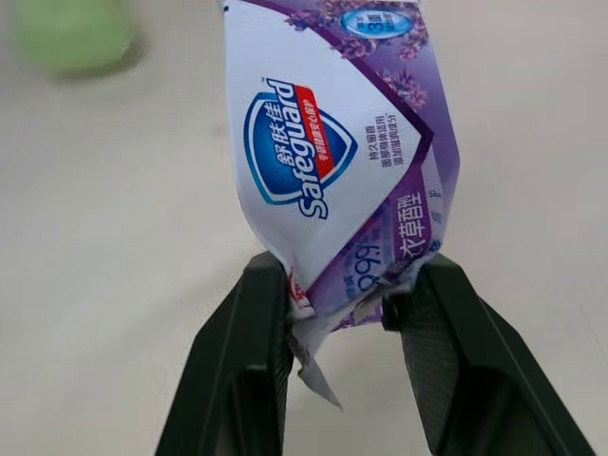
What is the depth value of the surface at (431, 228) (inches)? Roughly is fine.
It's 3 inches away.
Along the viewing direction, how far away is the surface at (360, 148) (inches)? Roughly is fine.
I'd say 3 inches.
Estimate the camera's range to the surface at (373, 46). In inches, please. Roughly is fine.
Roughly 4 inches from the viewpoint.
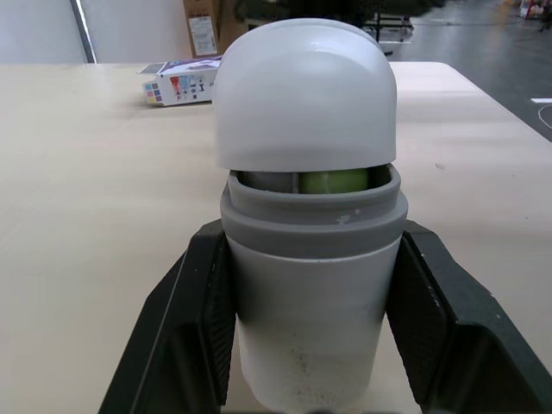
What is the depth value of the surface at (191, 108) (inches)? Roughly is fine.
It's 14 inches away.
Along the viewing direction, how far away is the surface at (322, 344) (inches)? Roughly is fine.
I'd say 3 inches.
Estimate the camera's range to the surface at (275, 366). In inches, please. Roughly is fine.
Roughly 3 inches from the viewpoint.
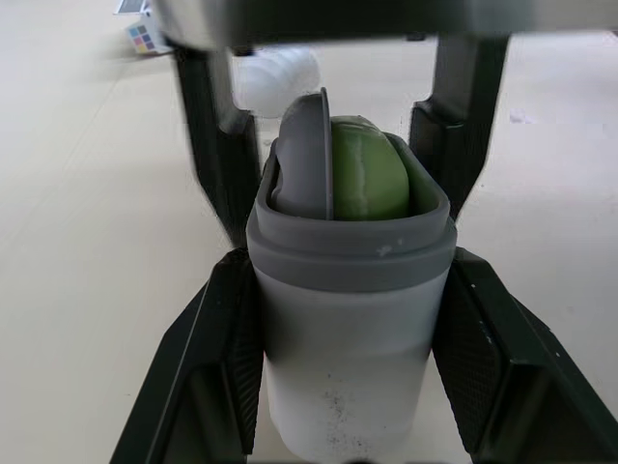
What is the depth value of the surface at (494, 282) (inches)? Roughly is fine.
It's 3 inches away.
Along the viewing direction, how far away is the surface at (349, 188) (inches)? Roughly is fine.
I'd say 3 inches.
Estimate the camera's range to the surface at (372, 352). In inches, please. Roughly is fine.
Roughly 3 inches from the viewpoint.
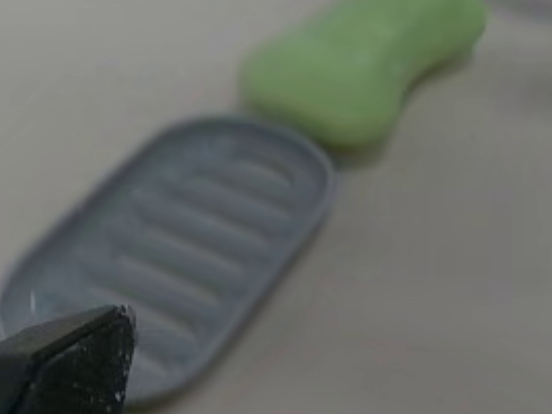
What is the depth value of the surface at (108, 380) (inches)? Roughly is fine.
It's 4 inches away.
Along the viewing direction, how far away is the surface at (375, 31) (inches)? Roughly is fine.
I'd say 10 inches.
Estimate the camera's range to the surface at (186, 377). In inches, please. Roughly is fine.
Roughly 7 inches from the viewpoint.
